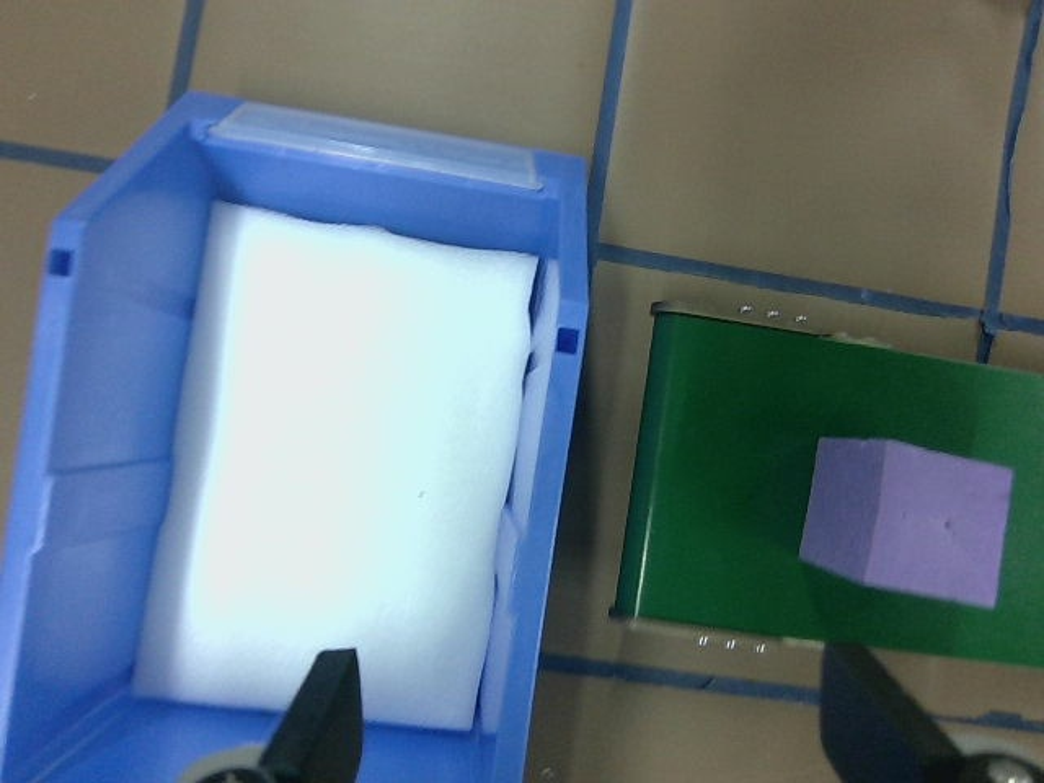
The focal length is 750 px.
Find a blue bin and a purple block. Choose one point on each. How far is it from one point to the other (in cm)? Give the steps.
Blue bin: pixel (92, 477), depth ~ 30.9 cm
Purple block: pixel (904, 517), depth ~ 32.1 cm
Offset in the image plane ~ 33.9 cm
Depth offset = 32.1 - 30.9 = 1.2 cm
Straight-line distance = sqrt(offset in the image plane**2 + depth offset**2) = sqrt(33.9**2 + 1.2**2) = 33.9 cm
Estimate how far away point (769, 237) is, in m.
0.440
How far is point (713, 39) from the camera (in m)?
0.442
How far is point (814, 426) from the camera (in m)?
0.366
